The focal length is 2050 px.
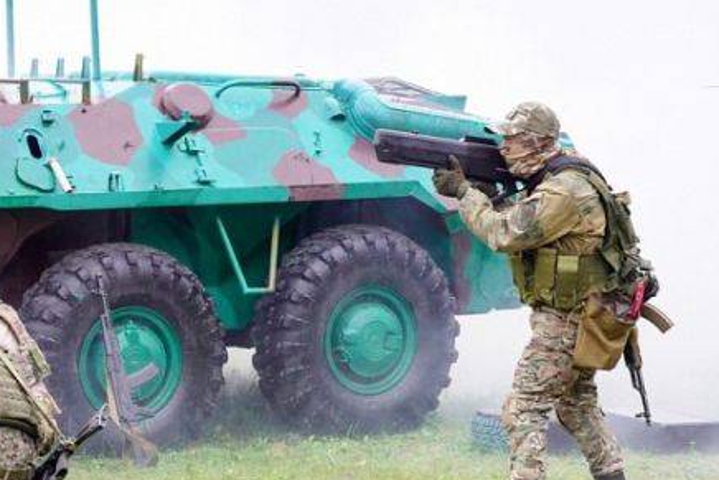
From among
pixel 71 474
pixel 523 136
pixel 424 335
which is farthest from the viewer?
pixel 424 335

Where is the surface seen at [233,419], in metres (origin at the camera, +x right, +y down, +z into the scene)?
(-0.79, 1.14, 12.90)

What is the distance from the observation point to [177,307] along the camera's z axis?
39.0 ft

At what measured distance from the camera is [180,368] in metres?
12.0

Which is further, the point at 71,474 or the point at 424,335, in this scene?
the point at 424,335

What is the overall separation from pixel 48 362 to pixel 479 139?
133 inches

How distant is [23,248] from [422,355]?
263cm

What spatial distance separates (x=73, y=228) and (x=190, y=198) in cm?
75

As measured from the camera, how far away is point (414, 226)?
1337 cm

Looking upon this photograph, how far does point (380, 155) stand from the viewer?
30.4ft

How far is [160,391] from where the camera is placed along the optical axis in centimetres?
1193

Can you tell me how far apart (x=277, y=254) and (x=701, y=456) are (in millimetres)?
2862

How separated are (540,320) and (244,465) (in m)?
2.83

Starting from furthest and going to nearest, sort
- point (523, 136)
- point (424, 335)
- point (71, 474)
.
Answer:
1. point (424, 335)
2. point (71, 474)
3. point (523, 136)

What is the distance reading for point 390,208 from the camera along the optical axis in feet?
43.5

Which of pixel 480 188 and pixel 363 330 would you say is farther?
pixel 363 330

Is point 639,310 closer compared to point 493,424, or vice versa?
point 639,310

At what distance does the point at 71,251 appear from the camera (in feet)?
39.4

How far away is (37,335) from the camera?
11297 mm

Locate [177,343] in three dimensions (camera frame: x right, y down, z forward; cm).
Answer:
(-107, 61, 1196)

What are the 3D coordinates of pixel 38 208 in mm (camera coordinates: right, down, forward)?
(-1837, -180, 11640)

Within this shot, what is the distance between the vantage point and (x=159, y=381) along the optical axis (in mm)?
11902

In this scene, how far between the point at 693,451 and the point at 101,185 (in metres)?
3.68
